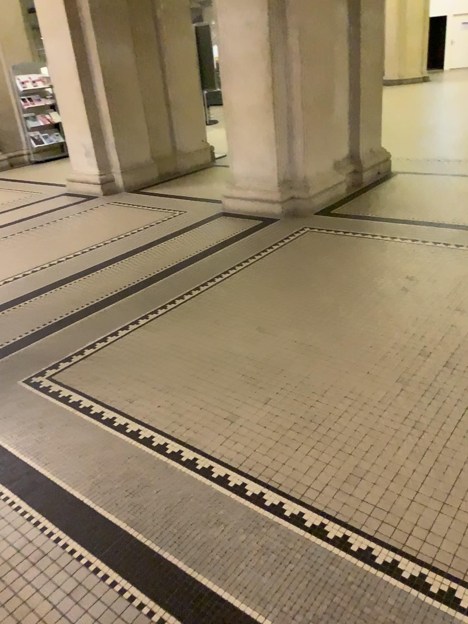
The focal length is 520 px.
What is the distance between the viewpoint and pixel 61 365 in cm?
269

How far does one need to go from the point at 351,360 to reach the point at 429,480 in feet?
2.64

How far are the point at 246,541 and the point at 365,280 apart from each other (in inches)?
82.3

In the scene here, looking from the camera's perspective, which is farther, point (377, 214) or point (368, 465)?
point (377, 214)

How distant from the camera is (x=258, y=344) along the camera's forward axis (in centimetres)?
272

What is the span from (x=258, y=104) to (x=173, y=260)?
1.70 meters

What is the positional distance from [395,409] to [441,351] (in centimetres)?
52

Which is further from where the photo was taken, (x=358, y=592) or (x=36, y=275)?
(x=36, y=275)

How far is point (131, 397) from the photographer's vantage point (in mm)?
2375

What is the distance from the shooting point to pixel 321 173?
4961 mm

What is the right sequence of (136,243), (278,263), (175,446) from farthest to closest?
(136,243), (278,263), (175,446)

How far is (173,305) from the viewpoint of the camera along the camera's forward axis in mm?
3264

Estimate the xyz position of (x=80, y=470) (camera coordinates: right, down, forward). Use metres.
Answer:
(-0.58, 0.63, 1.96)

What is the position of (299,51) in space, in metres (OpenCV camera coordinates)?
(0.58, -2.19, 4.47)

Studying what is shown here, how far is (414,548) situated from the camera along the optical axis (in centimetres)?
153

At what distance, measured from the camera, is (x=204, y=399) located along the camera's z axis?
2.31 meters

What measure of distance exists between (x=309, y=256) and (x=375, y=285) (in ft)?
2.31

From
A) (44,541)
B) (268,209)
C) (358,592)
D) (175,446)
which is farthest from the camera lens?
(268,209)

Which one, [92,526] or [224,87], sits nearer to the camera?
[92,526]

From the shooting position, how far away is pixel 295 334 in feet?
9.09

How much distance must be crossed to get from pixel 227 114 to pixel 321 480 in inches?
153

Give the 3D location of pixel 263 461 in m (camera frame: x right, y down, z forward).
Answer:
(0.11, 0.58, 1.92)

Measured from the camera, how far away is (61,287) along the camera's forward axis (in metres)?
3.69
